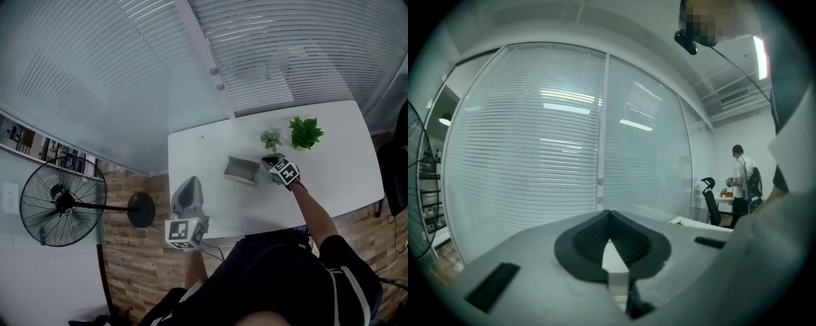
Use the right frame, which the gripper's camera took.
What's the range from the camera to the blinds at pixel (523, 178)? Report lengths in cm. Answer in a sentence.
The blinds at pixel (523, 178) has a depth from the camera of 35.3 cm.
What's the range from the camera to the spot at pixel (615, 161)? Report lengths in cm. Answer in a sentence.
The spot at pixel (615, 161) has a depth from the camera of 55.2 cm.
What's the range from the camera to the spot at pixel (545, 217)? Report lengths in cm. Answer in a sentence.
The spot at pixel (545, 217) has a depth from the camera of 37.4 cm.
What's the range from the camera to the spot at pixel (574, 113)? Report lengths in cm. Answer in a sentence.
The spot at pixel (574, 113) has a depth from the camera of 48.7 cm.
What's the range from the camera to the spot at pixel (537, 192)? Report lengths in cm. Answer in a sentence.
The spot at pixel (537, 192) has a depth from the camera of 37.7 cm.
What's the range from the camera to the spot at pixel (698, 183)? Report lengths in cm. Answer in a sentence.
The spot at pixel (698, 183) has a depth from the camera of 104.2 cm.
